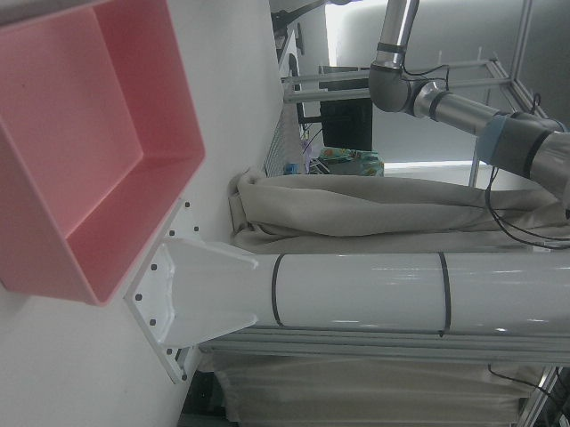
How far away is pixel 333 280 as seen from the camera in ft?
2.10

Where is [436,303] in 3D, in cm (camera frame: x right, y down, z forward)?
(21.9, 13.5, 60.2)

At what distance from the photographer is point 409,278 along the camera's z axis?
0.62m

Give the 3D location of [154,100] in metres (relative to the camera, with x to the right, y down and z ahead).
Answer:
(-0.189, -0.158, 0.587)

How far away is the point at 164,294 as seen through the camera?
67.2cm

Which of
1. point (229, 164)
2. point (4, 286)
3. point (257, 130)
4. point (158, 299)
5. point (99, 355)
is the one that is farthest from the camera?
point (257, 130)

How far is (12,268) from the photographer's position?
37.1 centimetres

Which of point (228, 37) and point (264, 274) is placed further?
point (228, 37)

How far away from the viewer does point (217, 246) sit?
2.350 feet

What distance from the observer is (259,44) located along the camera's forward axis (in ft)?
4.57

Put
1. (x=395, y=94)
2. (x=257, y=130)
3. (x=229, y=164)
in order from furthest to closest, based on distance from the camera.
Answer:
(x=257, y=130)
(x=395, y=94)
(x=229, y=164)

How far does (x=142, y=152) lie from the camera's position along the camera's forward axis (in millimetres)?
636

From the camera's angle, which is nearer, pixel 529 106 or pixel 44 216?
pixel 44 216

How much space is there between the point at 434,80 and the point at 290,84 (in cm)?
89.1

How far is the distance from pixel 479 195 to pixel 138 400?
88.8 centimetres

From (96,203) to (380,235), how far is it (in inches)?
27.14

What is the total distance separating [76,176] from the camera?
0.49 metres

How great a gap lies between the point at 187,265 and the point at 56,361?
0.867 feet

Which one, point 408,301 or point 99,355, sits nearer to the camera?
point 99,355

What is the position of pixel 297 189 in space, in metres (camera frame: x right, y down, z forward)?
(0.025, -0.054, 1.011)

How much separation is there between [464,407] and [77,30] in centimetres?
159.9

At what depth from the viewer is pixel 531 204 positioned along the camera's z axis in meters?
1.00

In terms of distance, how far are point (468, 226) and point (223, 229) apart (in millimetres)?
604
